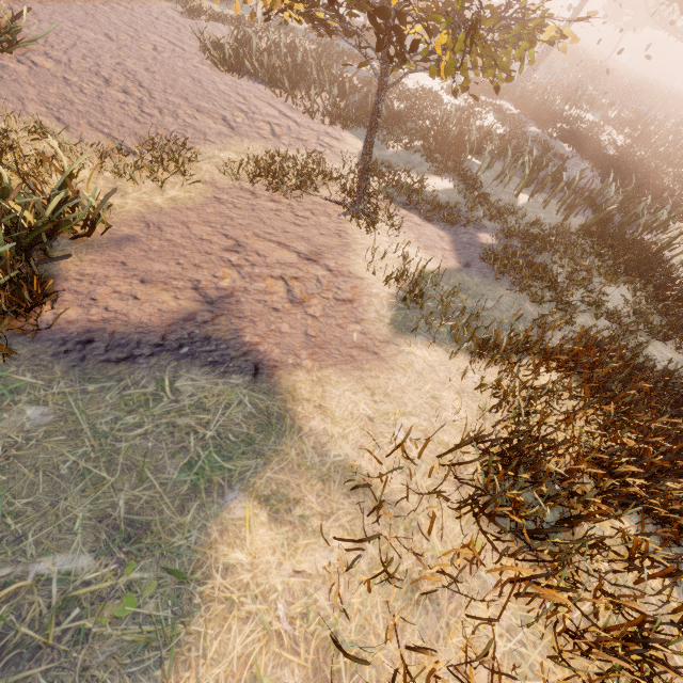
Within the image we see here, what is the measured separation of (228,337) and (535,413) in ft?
12.3

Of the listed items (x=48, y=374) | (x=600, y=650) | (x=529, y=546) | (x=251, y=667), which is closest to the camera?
(x=251, y=667)

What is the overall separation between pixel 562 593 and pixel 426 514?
1.24 m

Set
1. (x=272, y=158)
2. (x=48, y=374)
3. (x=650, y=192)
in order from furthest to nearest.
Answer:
(x=650, y=192), (x=272, y=158), (x=48, y=374)

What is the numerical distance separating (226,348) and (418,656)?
3.27m

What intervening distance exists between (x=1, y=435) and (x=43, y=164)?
18.0ft

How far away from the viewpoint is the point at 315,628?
2311 millimetres

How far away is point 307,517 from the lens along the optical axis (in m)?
2.82

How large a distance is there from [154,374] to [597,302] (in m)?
8.23

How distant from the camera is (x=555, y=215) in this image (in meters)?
10.8

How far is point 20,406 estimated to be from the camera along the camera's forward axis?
302 cm

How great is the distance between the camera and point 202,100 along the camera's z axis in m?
9.45

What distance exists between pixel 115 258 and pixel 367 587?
5.12m

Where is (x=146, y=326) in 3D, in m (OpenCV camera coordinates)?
(-2.30, -0.18, 4.04)

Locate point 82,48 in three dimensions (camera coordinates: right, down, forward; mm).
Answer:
(-6874, -7781, 9070)

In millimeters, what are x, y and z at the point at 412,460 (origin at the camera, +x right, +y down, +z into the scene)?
(662, 1110, 3186)

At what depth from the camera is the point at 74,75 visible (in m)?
8.14

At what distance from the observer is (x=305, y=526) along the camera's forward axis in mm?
2766

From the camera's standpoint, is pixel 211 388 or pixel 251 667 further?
pixel 211 388

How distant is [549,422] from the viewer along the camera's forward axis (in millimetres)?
4133

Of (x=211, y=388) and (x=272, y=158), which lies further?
(x=272, y=158)

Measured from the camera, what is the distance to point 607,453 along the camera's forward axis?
3.70 metres
